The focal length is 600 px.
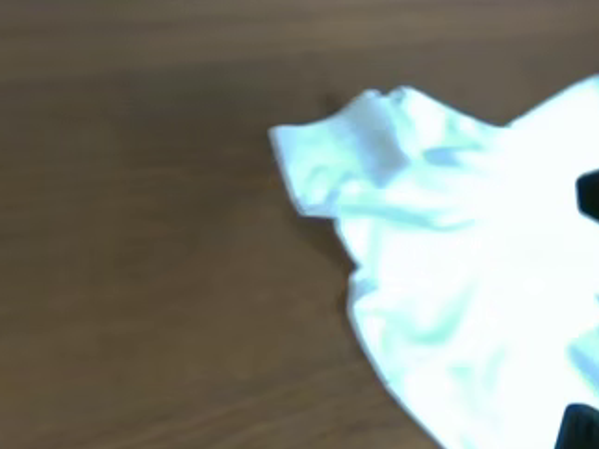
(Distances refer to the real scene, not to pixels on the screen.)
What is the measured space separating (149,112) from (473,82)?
0.254m

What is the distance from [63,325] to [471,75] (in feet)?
1.171

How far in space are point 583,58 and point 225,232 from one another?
13.91 inches

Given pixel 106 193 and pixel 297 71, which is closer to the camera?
pixel 106 193

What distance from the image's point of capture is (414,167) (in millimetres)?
419

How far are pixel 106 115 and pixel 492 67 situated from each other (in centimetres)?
30.6

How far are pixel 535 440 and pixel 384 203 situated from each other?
17.3 centimetres

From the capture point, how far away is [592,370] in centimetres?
40.1

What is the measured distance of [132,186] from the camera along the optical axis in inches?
15.05

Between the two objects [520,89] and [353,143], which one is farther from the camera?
[520,89]

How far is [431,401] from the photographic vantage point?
36.8 centimetres

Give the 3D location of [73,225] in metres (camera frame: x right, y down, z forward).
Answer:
(-0.139, 0.001, 0.363)

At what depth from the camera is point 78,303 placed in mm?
344

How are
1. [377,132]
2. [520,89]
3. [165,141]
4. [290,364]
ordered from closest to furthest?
[290,364] → [165,141] → [377,132] → [520,89]

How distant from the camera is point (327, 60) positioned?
1.509 feet

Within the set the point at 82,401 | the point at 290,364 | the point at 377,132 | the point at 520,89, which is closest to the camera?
the point at 82,401

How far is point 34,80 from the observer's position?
0.398m

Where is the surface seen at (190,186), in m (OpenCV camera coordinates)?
(-0.072, -0.025, 0.391)

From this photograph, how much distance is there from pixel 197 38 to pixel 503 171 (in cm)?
24.7

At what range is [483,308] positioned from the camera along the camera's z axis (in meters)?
0.402

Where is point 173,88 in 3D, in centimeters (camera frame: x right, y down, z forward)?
(-8.9, -9.6, 41.9)

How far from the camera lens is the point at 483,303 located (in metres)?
0.403

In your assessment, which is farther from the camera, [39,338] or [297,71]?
[297,71]
